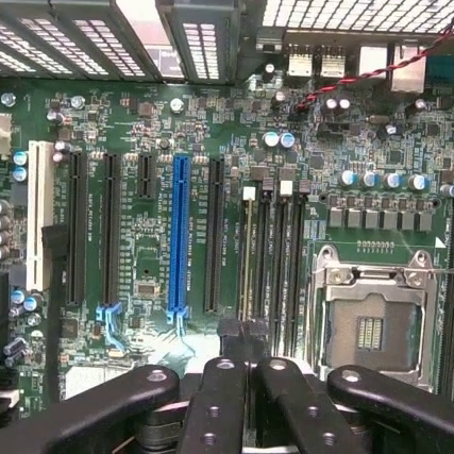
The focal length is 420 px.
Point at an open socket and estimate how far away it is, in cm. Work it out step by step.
Position in the image: (375, 332)
Opposite edges: (310, 312), (434, 321)
Size in pixels = √((434 - 310)² + (321 - 312)²) = 124 px
True size ≈ 7.4 cm
Distance = focal length × true size / size in pixels = 420 × 7.4 / 124 = 25.1 cm
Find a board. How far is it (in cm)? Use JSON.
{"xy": [137, 156], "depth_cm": 23.8}
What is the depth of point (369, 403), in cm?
9.3
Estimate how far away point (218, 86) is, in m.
0.244
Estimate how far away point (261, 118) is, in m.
0.245
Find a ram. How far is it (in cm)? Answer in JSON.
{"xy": [246, 256], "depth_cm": 24.6}
